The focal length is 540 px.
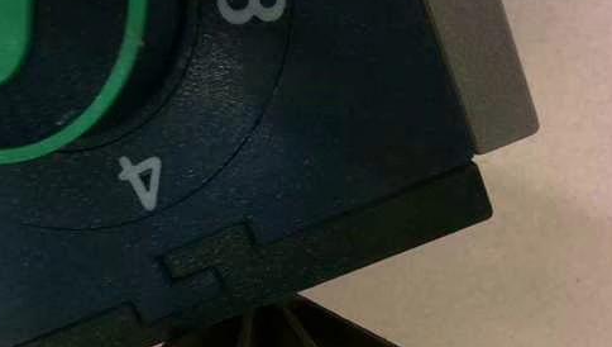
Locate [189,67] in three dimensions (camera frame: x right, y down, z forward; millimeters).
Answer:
(-19, -17, 85)

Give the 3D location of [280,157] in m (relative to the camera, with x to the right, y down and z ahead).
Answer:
(-0.005, -0.003, 0.091)

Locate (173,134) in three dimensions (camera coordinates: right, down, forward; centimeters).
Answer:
(-2.2, -0.6, 8.8)

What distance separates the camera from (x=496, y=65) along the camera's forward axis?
93mm

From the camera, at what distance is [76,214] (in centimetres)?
9.0

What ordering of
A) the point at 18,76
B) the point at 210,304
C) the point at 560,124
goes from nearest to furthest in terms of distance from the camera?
the point at 18,76
the point at 210,304
the point at 560,124

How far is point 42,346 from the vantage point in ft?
0.318

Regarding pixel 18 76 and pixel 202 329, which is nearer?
pixel 18 76

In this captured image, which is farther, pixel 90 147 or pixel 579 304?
pixel 579 304

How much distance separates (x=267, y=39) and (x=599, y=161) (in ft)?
0.447

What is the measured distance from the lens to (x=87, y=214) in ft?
0.297

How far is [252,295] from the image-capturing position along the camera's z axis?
0.319 feet

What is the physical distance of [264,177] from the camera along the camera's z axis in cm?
9.1

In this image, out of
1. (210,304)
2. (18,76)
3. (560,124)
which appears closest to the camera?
(18,76)

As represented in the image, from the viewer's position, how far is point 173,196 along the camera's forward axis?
91mm

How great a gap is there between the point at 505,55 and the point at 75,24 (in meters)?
0.067

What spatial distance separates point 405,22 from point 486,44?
0.57 inches

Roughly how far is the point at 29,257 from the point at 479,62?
0.084 m

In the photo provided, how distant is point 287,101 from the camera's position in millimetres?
88

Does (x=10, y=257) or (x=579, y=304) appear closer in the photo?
(x=10, y=257)

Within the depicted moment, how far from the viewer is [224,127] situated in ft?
0.290

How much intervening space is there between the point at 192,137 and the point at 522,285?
14.4cm

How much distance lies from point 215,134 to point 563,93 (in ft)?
0.413
